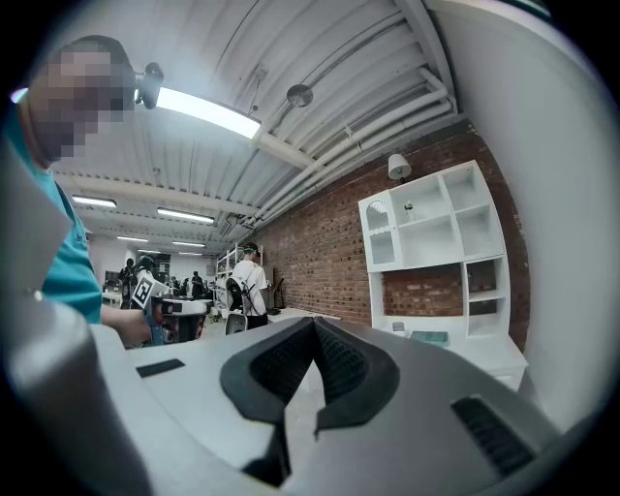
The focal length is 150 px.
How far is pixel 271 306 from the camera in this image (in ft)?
8.837

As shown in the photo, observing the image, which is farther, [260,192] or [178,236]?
[178,236]

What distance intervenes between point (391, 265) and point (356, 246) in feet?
2.090

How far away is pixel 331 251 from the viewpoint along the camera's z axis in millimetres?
1888

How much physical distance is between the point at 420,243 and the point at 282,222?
2417 mm

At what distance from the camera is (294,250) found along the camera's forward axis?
2.498 meters

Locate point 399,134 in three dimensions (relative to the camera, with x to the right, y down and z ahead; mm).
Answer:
(858, -1144, 1123)

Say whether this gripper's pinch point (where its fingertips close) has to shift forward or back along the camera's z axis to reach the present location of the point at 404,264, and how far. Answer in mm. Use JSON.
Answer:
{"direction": "forward", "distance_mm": 863}

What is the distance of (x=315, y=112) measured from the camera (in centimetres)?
126.3

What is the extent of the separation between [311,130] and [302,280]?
208.1 cm

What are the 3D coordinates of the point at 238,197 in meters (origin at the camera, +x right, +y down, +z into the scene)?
(-1.585, -1.088, 2.821)

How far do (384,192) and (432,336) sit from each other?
3.714 feet

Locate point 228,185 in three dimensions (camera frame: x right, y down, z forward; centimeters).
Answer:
(-158.3, -116.7, 237.5)

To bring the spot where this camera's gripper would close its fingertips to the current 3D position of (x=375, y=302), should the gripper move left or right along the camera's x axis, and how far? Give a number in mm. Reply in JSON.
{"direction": "right", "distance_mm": 532}

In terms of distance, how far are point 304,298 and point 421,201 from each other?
6.421ft

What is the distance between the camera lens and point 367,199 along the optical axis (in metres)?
1.219

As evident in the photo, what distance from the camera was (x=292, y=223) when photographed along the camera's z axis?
2.625 metres

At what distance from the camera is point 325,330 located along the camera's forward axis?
93 millimetres

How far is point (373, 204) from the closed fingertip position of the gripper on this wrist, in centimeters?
126.3

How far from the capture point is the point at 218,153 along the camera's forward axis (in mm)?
1621

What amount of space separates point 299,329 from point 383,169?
1.821m

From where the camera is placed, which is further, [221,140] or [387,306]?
[221,140]

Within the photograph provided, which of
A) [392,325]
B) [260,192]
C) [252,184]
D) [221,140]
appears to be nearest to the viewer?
[392,325]

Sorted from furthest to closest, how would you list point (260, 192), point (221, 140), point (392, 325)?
point (260, 192), point (221, 140), point (392, 325)

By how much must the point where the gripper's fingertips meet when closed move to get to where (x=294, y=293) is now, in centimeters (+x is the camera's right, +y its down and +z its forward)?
(-30.5, 69.2, 227.6)

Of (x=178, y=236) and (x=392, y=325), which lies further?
(x=178, y=236)

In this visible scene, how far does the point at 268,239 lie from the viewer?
10.656 ft
